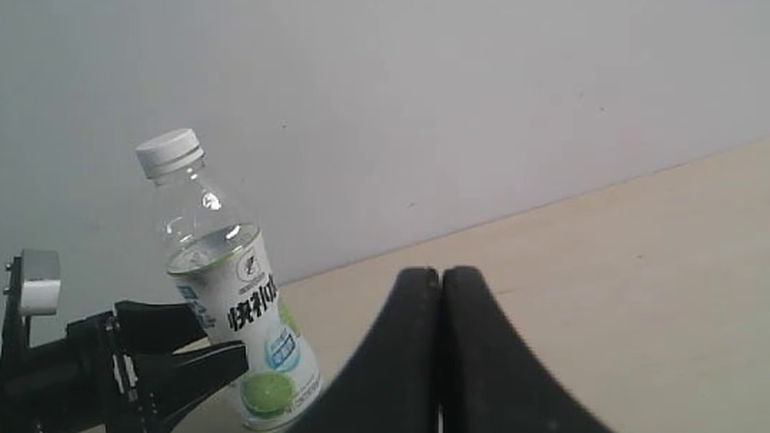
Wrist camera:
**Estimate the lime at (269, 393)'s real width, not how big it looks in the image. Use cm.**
3.5 cm

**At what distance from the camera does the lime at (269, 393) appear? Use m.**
0.486 m

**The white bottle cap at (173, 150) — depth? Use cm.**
44.7 cm

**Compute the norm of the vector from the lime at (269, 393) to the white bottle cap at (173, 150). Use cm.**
18.0 cm

